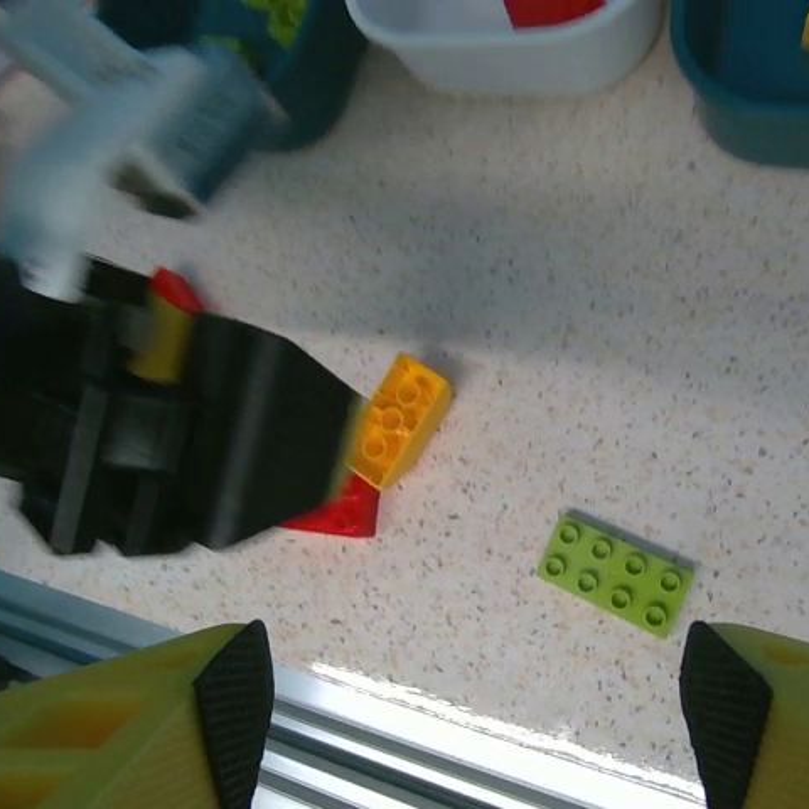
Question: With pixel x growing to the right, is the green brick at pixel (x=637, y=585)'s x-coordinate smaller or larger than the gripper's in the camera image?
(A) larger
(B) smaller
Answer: A

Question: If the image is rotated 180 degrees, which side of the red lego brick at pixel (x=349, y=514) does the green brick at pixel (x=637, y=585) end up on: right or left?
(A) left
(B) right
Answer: A

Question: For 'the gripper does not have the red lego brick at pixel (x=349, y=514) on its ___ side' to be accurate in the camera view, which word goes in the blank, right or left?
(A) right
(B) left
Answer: A

